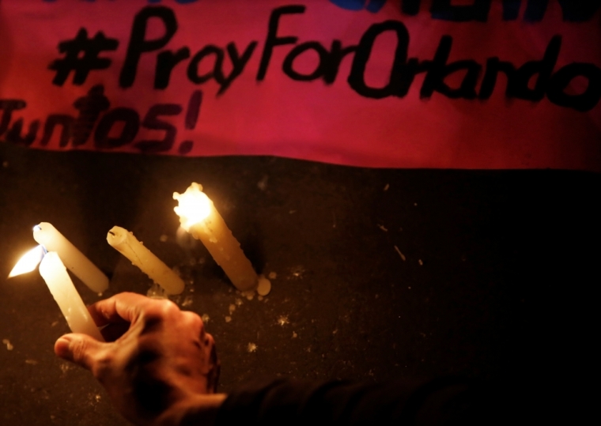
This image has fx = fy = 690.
**Question:** Teleop here, how wide is the candle flame near <192, 205> so I can set the jaws? Answer in cm. Tell me briefly.
**Answer:** For the candle flame near <192, 205>, the width is 3.7 centimeters.

